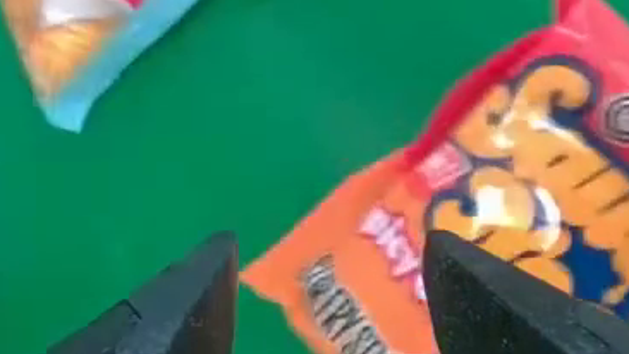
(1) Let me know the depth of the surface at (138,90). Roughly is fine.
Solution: Approx. 0.23 meters.
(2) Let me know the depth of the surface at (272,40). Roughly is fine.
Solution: Approx. 0.21 meters.
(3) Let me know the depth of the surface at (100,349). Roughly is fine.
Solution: Approx. 0.06 meters.
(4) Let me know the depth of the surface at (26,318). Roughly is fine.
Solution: Approx. 0.24 meters.
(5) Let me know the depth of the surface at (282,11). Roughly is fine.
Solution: Approx. 0.21 meters.
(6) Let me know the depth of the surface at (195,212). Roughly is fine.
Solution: Approx. 0.21 meters.
